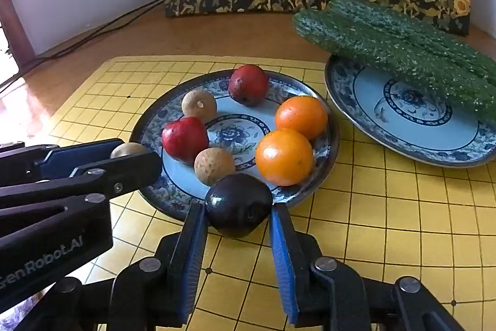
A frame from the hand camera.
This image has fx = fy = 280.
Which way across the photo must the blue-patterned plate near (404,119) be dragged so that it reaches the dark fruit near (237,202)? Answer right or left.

Left.

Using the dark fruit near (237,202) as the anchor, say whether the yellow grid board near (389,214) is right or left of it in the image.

Right.

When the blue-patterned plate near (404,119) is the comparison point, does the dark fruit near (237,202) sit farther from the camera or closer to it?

Closer.

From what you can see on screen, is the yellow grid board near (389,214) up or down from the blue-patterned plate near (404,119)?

Down.

